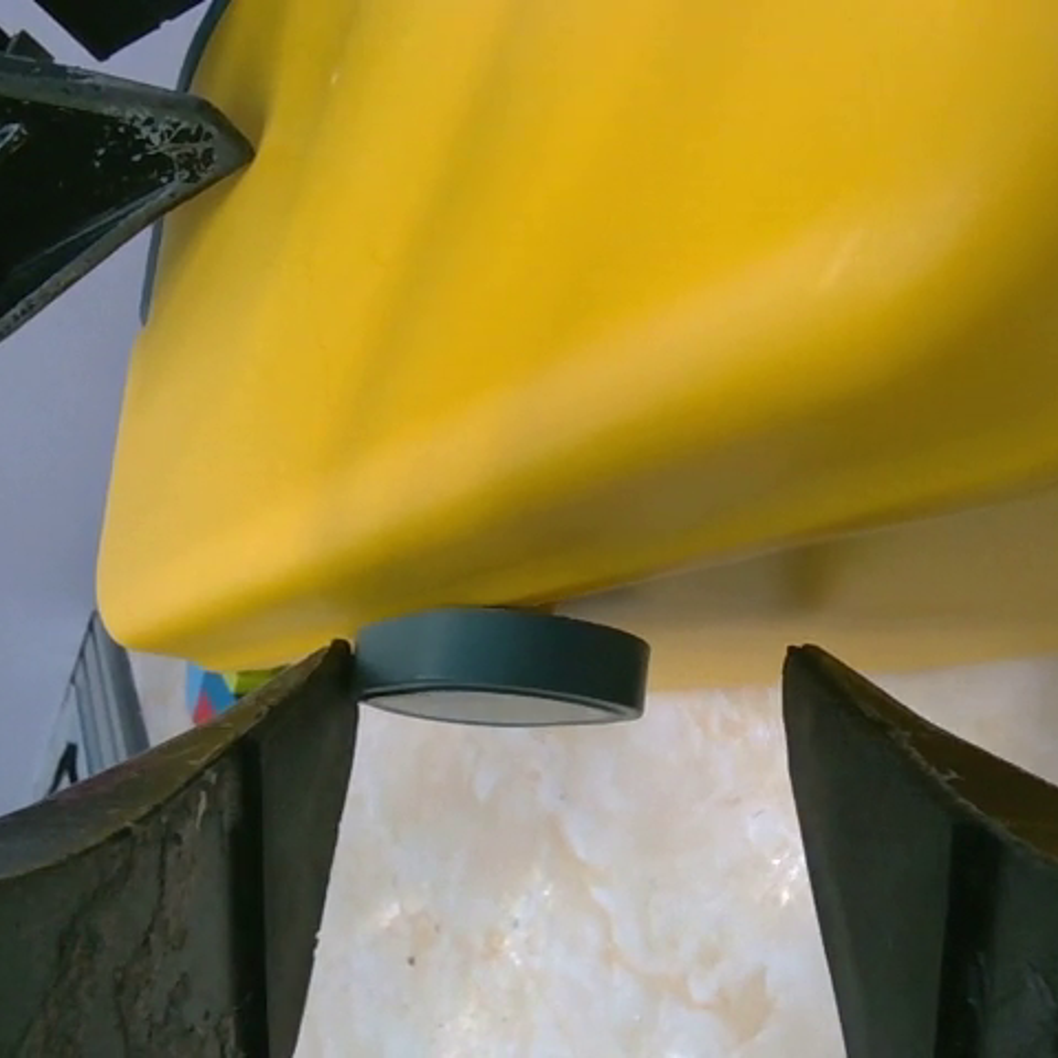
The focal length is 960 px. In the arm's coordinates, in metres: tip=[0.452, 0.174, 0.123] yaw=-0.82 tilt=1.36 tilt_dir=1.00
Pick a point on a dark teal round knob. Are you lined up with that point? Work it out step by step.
Dark teal round knob: at (499, 664)
Going straight down, the gripper lands at: (570, 666)
Error right in the image ≈ 0.015 m, ignoring height (the point only appears left of the landing spot because of the viewpoint)
Error up in the image ≈ -0.006 m
Image right, in the arm's axes = (cos(yaw), sin(yaw)) = (cos(-0.82), sin(-0.82)) = (0.682, -0.731)
Image up, in the arm's axes = (-sin(yaw), cos(yaw)) = (0.731, 0.682)
Move = error right · image right + error up · image up = 0.015 · (0.682, -0.731) + (-0.006) · (0.731, 0.682) = (0.006, -0.015) m
Target = tip + move = (0.452, 0.174) + (0.006, -0.015) = (0.458, 0.159) m
Length of the move = √(0.006² + (-0.015)²) = 0.016 m
Lined up (within 0.02 m)? 0.016 < 0.02, so yes
